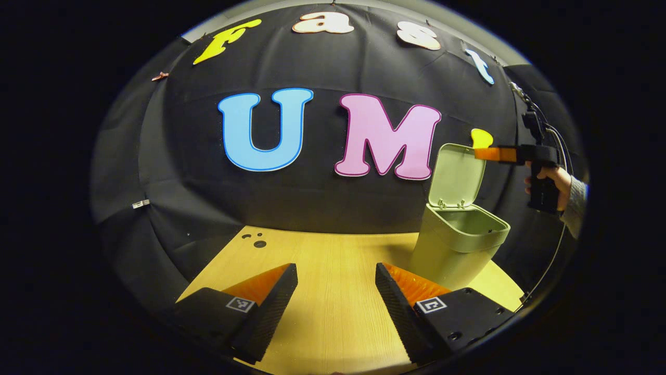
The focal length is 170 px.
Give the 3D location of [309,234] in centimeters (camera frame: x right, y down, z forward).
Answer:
(-10.8, 20.2, 68.3)

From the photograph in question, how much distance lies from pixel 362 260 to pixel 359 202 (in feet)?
0.781

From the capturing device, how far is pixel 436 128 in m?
0.483

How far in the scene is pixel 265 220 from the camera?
0.624 m

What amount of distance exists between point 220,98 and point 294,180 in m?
0.444

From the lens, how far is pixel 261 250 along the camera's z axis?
1.789 feet

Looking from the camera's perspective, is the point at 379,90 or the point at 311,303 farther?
the point at 379,90

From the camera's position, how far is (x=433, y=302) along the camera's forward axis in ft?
0.203

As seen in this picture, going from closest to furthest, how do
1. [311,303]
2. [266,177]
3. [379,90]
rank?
[311,303], [379,90], [266,177]

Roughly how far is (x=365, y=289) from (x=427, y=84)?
2.689 feet

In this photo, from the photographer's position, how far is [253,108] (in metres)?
0.421

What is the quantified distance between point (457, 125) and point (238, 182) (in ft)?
2.844

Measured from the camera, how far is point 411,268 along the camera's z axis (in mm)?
448

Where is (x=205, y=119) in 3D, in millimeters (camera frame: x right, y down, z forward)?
(-467, -299, 405)

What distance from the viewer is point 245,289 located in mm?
87

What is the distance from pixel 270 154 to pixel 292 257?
1.328 ft

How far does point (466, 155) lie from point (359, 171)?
14.16 inches

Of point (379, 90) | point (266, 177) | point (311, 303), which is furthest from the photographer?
point (266, 177)

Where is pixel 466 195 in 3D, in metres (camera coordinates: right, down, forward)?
(0.427, 0.010, 0.416)

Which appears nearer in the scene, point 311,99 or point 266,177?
point 311,99

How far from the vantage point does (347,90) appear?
0.425 meters

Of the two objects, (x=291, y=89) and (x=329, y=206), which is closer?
(x=291, y=89)

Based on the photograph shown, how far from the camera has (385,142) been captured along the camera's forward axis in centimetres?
50.6
